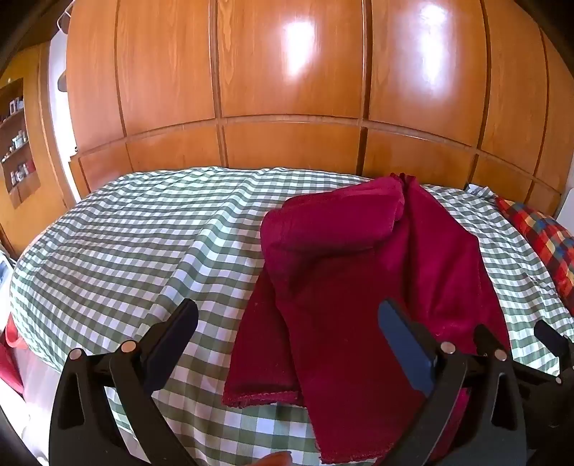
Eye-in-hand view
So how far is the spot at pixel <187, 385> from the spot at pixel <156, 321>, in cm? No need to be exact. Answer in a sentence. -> The vector from the spot at pixel <187, 385> to the spot at pixel <156, 321> has a length of 8 cm.
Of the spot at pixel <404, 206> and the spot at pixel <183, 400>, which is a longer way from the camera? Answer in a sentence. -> For the spot at pixel <404, 206> versus the spot at pixel <183, 400>, the deeper object is the spot at pixel <404, 206>.
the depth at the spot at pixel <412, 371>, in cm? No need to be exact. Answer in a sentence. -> The distance between the lens and the spot at pixel <412, 371> is 6 cm.
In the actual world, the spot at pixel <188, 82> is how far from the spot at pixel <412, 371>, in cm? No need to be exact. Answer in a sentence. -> Taking depth into account, the spot at pixel <188, 82> and the spot at pixel <412, 371> are 71 cm apart.
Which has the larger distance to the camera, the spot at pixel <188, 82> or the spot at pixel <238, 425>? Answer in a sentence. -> Between the spot at pixel <188, 82> and the spot at pixel <238, 425>, the greater distance from the camera belongs to the spot at pixel <188, 82>.
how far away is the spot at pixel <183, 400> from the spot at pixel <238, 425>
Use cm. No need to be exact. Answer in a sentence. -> A string stretched from the spot at pixel <238, 425> to the spot at pixel <183, 400> would measure 6 cm.
